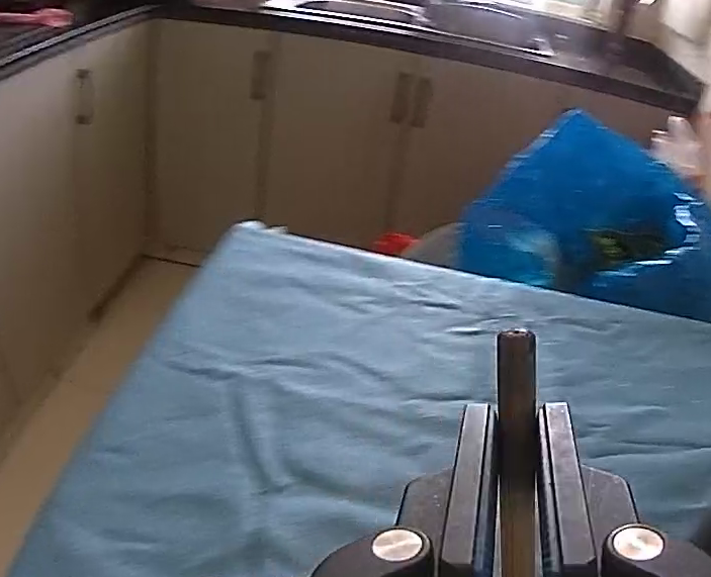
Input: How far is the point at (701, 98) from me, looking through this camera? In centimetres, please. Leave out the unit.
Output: 130.3
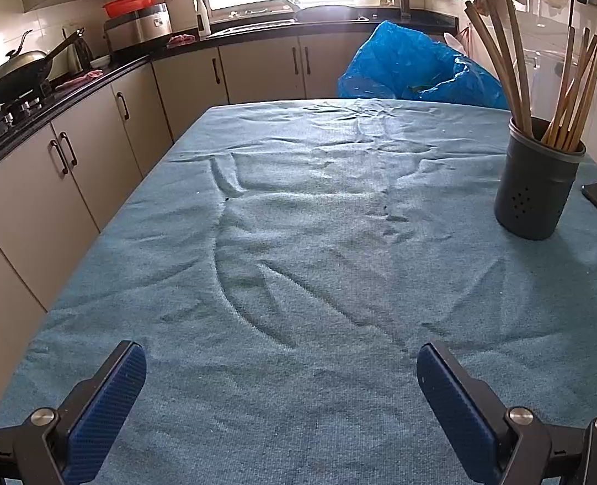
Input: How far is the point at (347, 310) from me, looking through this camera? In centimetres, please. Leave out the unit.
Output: 24.0
